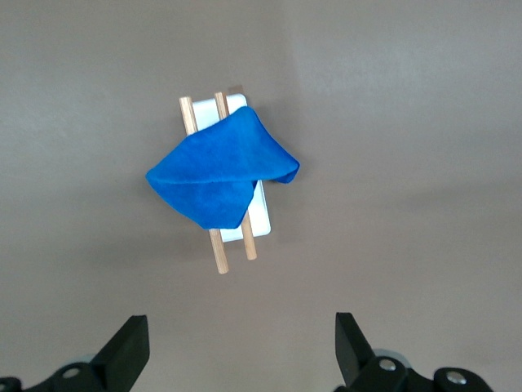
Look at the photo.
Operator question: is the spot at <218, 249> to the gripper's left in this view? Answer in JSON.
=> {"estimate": true}
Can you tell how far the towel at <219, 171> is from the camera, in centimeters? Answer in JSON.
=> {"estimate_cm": 40.5}
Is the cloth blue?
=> Yes, the cloth is bright blue.
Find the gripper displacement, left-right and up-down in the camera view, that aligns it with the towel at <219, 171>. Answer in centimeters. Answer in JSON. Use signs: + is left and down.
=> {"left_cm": 4.6, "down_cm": -7.6}
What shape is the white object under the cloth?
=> It looks like a rectangle with rounded corners.
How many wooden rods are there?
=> Two wooden rods.
